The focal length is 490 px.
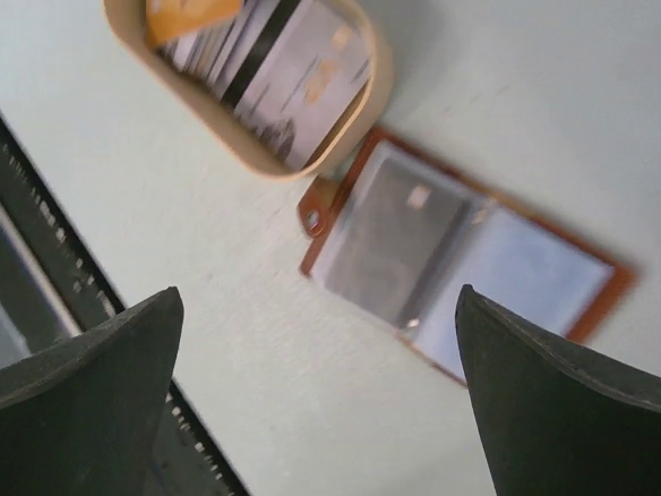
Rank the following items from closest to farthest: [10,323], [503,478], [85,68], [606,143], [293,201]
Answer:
1. [503,478]
2. [606,143]
3. [293,201]
4. [85,68]
5. [10,323]

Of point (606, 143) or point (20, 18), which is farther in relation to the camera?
point (20, 18)

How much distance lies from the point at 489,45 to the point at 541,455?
219mm

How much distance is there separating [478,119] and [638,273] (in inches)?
4.40

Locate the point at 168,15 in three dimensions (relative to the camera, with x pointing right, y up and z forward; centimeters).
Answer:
(-10.1, 14.5, 30.0)

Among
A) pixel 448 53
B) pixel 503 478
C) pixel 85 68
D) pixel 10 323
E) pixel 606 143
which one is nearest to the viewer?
pixel 503 478

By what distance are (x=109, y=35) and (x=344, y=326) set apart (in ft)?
0.899

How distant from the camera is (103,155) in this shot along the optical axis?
378 mm

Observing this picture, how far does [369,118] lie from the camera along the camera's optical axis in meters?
0.265

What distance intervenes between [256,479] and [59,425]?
0.323m

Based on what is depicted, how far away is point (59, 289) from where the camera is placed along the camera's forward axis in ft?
1.381

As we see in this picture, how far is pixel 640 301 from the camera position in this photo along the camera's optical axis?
24.5 cm

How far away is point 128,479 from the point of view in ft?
0.354

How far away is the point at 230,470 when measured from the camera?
0.379 m

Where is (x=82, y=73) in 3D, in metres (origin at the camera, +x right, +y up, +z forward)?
(-0.193, 0.136, 0.372)

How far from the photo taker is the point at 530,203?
10.18 inches

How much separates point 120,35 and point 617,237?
0.306 meters

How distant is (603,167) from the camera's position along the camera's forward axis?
0.793 ft

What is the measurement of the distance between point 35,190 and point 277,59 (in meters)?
0.267

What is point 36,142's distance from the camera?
1.334ft

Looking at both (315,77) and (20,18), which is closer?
(315,77)

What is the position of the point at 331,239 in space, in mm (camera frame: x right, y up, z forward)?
(0, 5, 306)

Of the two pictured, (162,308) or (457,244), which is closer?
(162,308)
